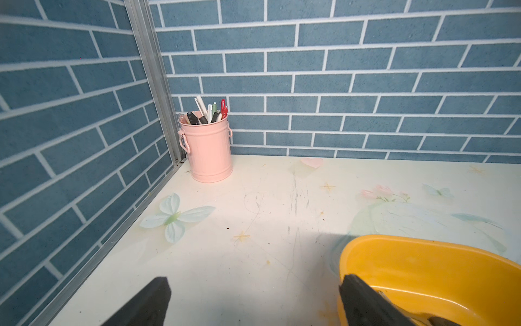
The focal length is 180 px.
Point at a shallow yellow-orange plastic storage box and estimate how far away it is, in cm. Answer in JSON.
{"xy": [454, 282], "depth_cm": 18.0}
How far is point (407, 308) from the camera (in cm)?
18.5
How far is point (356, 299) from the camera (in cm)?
7.8
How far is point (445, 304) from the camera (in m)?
0.187
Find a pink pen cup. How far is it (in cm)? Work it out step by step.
Pixel: (203, 139)
Edge pixels: (204, 124), (207, 182)
Size in the image = √((207 − 204)² + (182 − 124)²) = 58 px
True size ≈ 11.5 cm
Distance = focal length × true size ÷ size in the image = 180 × 11.5 ÷ 58 = 35.7 cm
